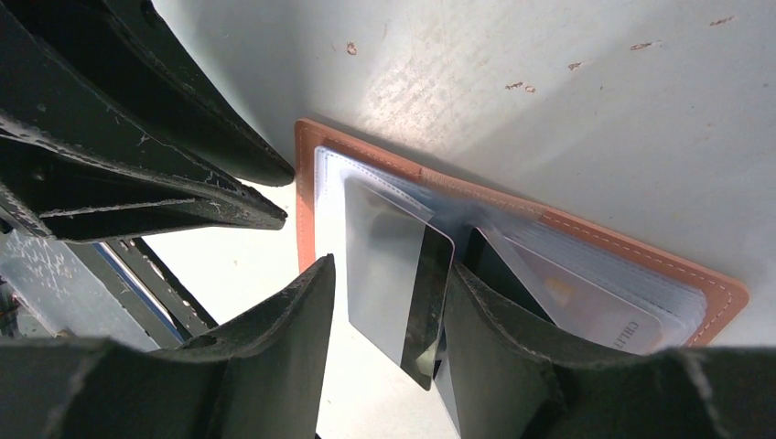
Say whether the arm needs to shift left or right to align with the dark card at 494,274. Right.
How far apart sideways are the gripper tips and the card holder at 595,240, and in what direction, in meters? Right: 0.07 meters.
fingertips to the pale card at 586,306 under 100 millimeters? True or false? True.
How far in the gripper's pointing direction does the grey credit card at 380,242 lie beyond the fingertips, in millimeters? Roughly 13 millimeters.
